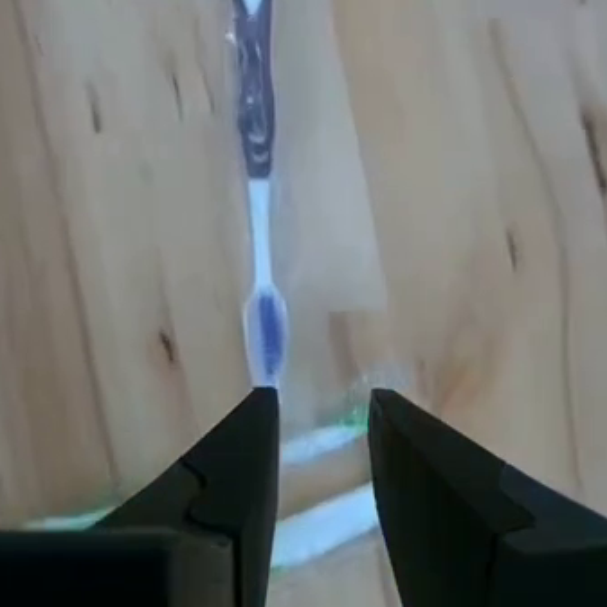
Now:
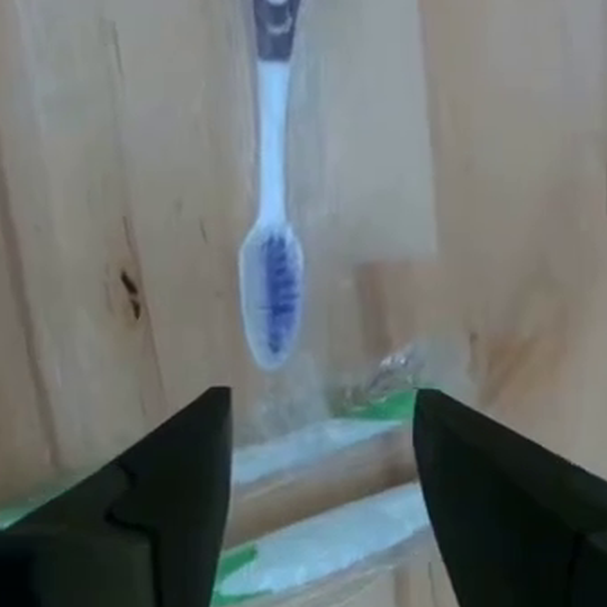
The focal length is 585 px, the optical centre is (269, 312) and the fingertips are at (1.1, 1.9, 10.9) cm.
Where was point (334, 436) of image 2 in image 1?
[319, 442]
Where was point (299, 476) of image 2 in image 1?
[295, 474]
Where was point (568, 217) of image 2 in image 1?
[482, 270]
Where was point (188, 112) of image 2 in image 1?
[201, 219]
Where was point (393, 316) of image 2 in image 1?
[357, 350]
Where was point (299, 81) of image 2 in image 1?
[277, 191]
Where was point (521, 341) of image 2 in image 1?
[459, 365]
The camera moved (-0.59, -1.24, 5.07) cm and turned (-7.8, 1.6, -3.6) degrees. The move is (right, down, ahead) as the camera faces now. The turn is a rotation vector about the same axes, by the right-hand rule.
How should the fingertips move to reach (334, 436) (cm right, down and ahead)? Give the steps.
Match in image 1: (319, 442)
Lens distortion: small
Corrected for the turn = (319, 442) rotated by (7.8, -1.6, 3.6) degrees = (296, 363)
Disparity in y = 363 - 436 = -73 px
Pixels from centre = 363 - 312 = 51 px
Depth = (focal length * move down - pixels from centre * move ahead) / disparity = (585 * (-1.24) - 51 * 5.07) / (-73) = (-725.4 - 258.57) / (-73) = -983.97 / (-73) = 13.5 cm
Right of the camera = (x - centre x) * depth / focal length = (334 - 269) * 13.5 / 585 = 1.5 cm
Down from the camera = (y - centre y) * depth / focal length = (436 - 312) * 13.5 / 585 = 2.9 cm
Offset = (right, down, depth) - fingertips = (1.5, 2.9, 13.5) - (1.1, 1.9, 10.9) = (0.4, 1.0, 2.6) cm
Would closing now pinch that exact spot? no
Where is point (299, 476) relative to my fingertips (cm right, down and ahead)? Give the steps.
Match in image 1: (295, 474)
Lens distortion: small
Corrected for the turn = (295, 474) rotated by (7.8, -1.6, 3.6) degrees = (271, 392)
Disparity in y = 392 - 476 = -84 px
Pixels from centre = 392 - 312 = 80 px
Depth = (focal length * move down - pixels from centre * move ahead) / disparity = (585 * (-1.24) - 80 * 5.07) / (-84) = (-725.4 - 405.6) / (-84) = -1131 / (-84) = 13.5 cm
Right of the camera = (x - centre x) * depth / focal length = (299 - 269) * 13.5 / 585 = 0.7 cm
Down from the camera = (y - centre y) * depth / focal length = (476 - 312) * 13.5 / 585 = 3.8 cm
Offset = (right, down, depth) - fingertips = (0.7, 3.8, 13.5) - (1.1, 1.9, 10.9) = (-0.4, 1.9, 2.6) cm
Would closing now pinch that exact spot? no
